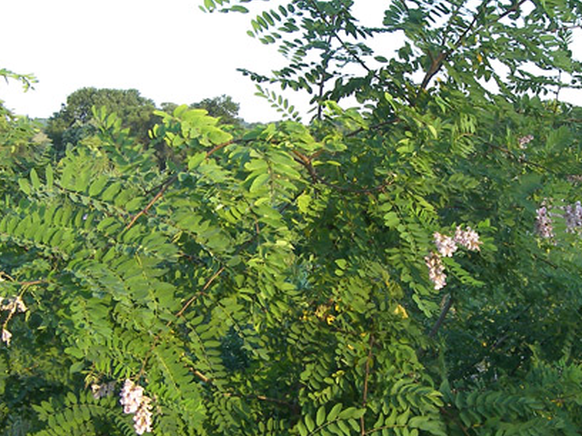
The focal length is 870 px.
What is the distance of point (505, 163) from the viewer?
2.63 m

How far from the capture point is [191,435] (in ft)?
8.19

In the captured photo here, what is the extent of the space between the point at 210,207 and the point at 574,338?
1.40 metres

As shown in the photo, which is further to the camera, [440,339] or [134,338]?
[440,339]

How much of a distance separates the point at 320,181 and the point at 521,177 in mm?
625

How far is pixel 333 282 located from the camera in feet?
7.93

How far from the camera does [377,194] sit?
7.78 ft

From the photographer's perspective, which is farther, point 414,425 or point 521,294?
point 521,294

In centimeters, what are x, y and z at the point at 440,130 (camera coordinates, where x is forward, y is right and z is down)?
(240, 41, -24)

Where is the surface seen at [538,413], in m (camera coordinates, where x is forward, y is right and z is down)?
(2.58, 0.76, 0.60)

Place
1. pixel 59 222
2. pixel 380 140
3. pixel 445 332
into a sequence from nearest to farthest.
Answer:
pixel 59 222
pixel 380 140
pixel 445 332

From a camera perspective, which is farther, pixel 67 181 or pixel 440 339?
pixel 440 339

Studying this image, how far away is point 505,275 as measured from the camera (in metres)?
2.69

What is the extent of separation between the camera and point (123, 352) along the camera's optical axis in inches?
86.5

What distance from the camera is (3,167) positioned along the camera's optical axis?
10.2ft

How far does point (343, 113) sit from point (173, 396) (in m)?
0.88

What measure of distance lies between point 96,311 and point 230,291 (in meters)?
0.44

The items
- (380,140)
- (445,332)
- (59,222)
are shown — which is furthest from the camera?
(445,332)

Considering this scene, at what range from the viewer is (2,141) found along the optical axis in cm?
319

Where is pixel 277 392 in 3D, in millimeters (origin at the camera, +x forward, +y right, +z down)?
(2584, -39, 521)

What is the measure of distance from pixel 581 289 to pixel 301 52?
1.18 m

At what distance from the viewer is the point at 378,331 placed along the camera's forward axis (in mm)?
2474

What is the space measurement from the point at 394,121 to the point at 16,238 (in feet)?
3.84
